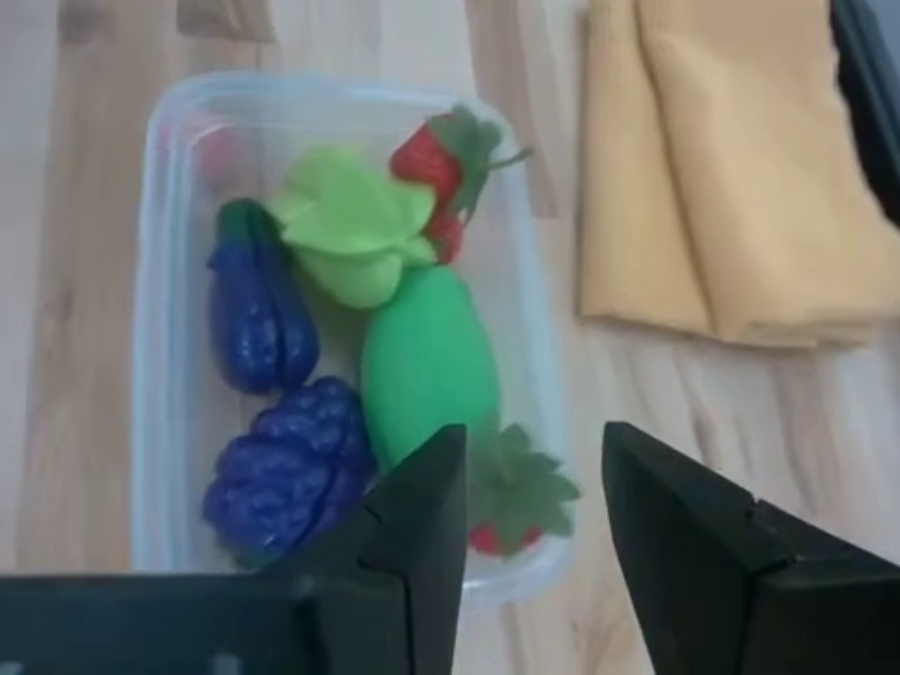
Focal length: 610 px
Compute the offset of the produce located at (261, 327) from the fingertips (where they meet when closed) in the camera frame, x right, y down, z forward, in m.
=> (-0.079, -0.023, 0.081)
